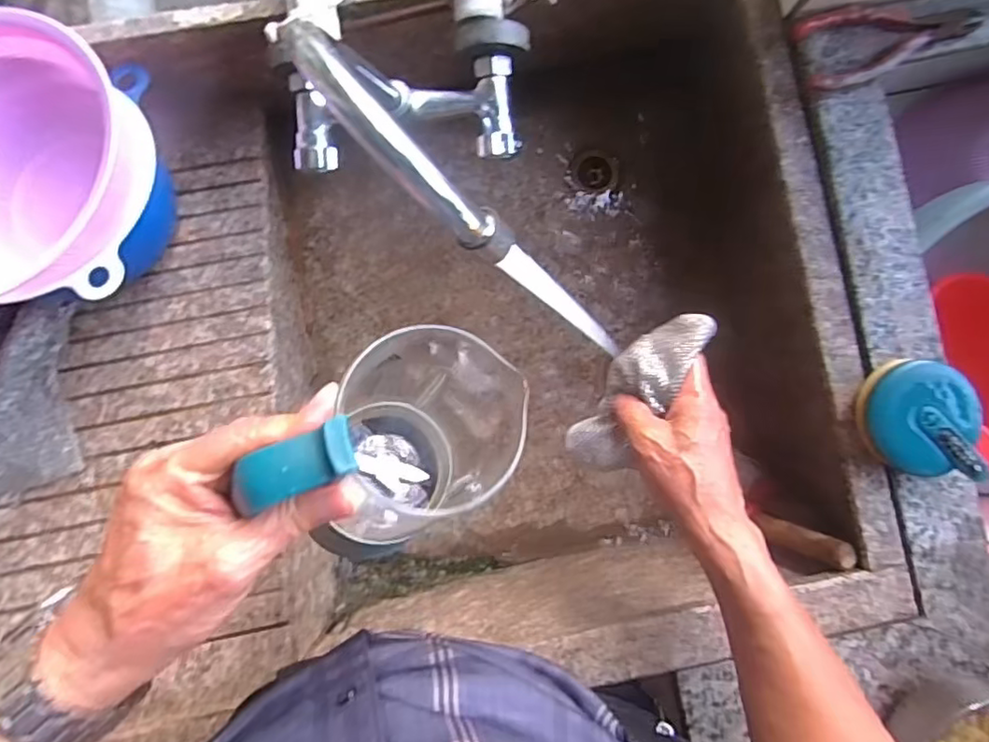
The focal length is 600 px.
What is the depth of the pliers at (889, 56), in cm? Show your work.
Opposite edges: (810, 74), (971, 33)
True size across the line of sight ≈ 13.4 cm
Size in pixels = √((971 − 810)² + (74 − 33)²) = 166 px
Distance from the camera = focal length × true size / size in pixels = 600 × 13.4 / 166 = 48.4 cm
